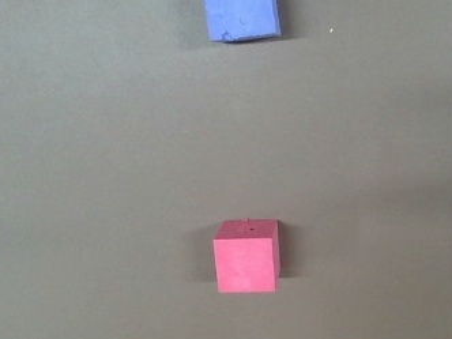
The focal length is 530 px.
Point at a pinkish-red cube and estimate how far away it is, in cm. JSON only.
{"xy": [248, 259], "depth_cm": 53.6}
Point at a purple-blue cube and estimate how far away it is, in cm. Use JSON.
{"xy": [240, 2], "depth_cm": 46.5}
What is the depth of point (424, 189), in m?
0.57
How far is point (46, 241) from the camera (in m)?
0.60
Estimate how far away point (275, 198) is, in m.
0.58
